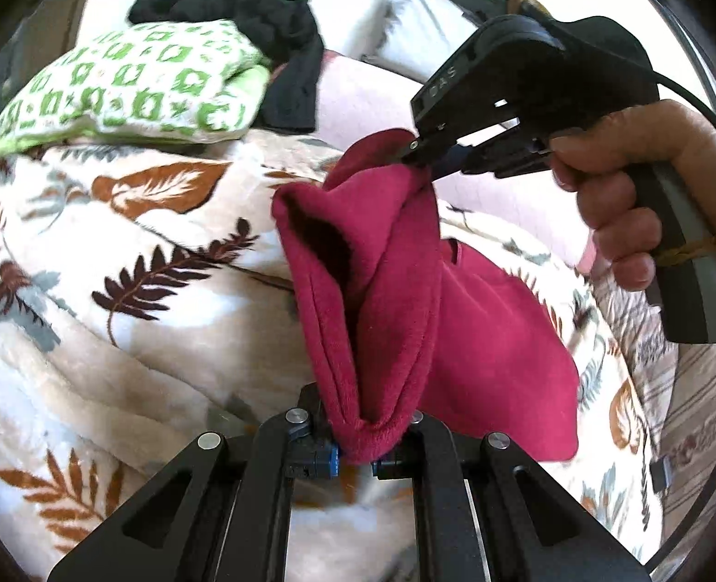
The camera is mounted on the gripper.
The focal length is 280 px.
Input: Quick one: depth of pixel (247,382)?
Output: 0.161 m.
Input: Give me the depth of pixel (483,360).
Output: 0.221 m.
Input: what depth is pixel (166,449) at
Output: 0.102 m.
Input: Roughly how far is pixel (483,360) from pixel (166,449) in the actual scene?
Output: 0.237 m.
Input: What is the distance between pixel (247,382) and pixel (273,109), measured point to point?
Output: 0.374 m.
Input: Next, the distance between pixel (147,357) and pixel (569,173).
Output: 0.233 m.
